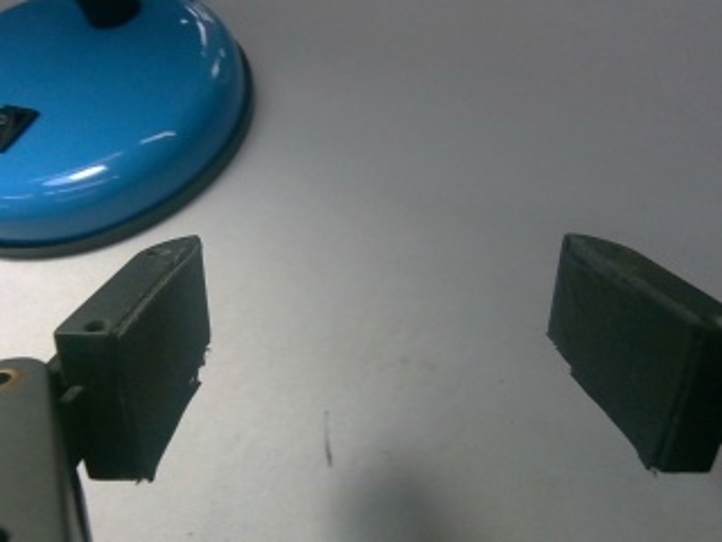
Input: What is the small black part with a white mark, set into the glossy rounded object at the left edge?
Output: A switch
Input: Distance of point [188, 129] from the lens in millimeters? Reply in plain English.
Output: Approximately 172 millimeters.
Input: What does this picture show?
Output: Two dark gripper fingers are held open above a bare grey surface, with a shiny blue rounded base at the upper left.
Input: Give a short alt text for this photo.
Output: Open robot gripper over a grey tabletop
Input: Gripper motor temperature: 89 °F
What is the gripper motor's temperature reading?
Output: 89 °F
